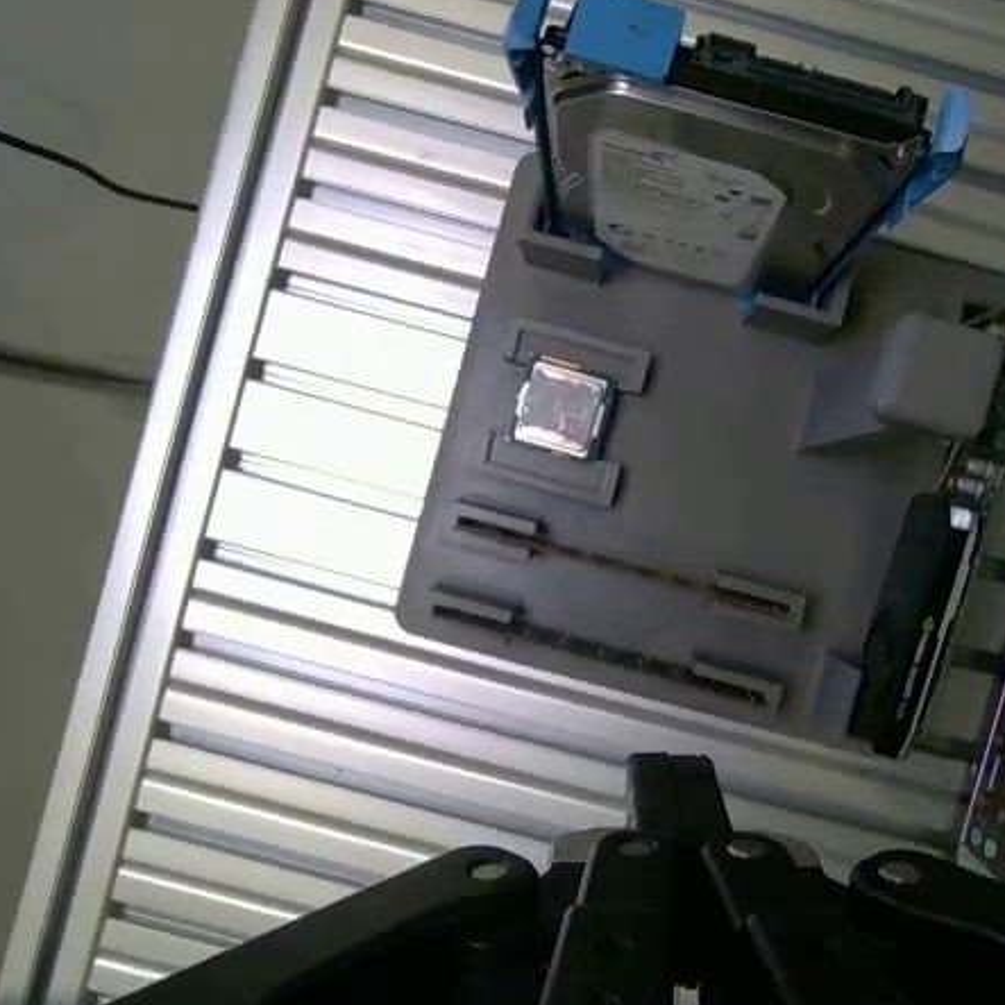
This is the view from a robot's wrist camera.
(1) Quick one: tapping the processor chip @ (563, 404) to move it nearer the hard drive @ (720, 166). right or left side, as seen in the image?
Solution: left
(2) If a robot asked for the item further left, in the camera's view, chose wrongly, which did it take, the hard drive or the processor chip @ (563, 404)?
Solution: the hard drive
